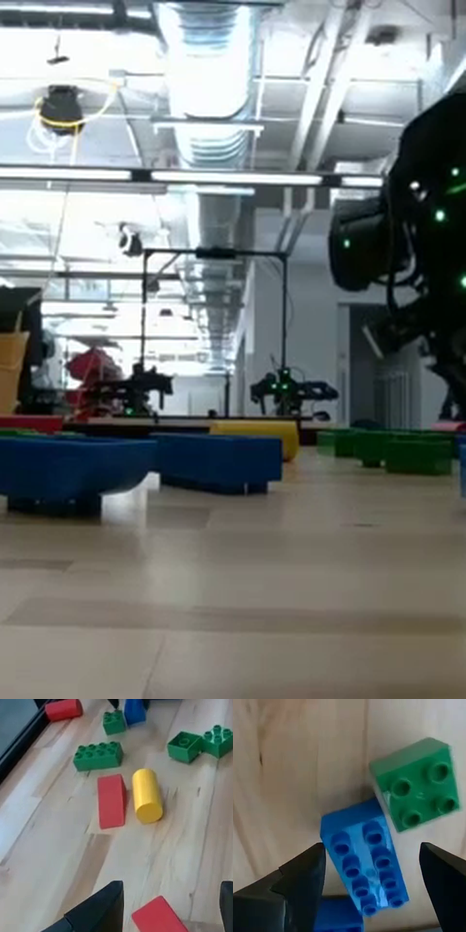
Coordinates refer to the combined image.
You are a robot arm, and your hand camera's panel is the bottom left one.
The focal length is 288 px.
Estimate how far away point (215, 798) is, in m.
0.319
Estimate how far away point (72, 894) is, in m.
0.287
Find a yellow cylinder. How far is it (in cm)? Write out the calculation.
Location: (145, 795)
Endpoints: (133, 798), (160, 793)
Apparent span = √((160 - 133)² + (798 - 793)²) = 27 px
Actual span ≈ 3.0 cm
Depth = focal length · actual span / apparent span = 288 · 3.0 / 27 = 32.0 cm
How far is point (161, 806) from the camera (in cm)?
30.9
